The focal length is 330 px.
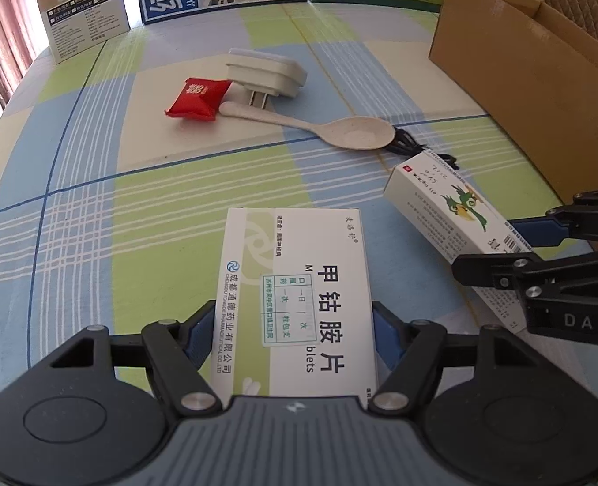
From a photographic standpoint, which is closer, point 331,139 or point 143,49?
point 331,139

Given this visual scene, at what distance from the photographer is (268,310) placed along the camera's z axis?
5.49 inches

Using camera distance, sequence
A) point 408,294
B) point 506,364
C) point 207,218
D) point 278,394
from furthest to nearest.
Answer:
point 207,218, point 408,294, point 278,394, point 506,364

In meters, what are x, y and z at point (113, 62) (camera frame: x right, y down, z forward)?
(-0.244, -0.235, 0.335)

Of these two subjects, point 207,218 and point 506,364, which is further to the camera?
point 207,218

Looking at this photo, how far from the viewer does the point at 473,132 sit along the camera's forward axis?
29.2cm

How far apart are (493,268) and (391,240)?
0.084 metres

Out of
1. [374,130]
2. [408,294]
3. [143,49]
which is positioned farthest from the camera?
[143,49]

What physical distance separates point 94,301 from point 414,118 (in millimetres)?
313

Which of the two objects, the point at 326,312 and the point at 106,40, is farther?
the point at 106,40

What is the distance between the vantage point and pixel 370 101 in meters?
0.302

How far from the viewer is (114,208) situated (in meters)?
0.221

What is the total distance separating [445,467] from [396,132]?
0.260m

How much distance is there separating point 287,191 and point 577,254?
0.867 feet

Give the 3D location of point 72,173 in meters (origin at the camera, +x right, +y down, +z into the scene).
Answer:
(-0.200, -0.059, 0.236)

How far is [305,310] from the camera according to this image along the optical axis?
0.459 feet

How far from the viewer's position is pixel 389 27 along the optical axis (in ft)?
1.361

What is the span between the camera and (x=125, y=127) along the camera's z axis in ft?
0.876

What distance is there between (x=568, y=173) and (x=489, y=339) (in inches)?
10.37

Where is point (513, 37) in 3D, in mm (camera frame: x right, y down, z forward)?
(215, -199, 227)

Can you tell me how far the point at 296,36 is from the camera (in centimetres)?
37.4

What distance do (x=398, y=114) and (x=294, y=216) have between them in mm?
197

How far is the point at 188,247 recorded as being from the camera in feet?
0.680
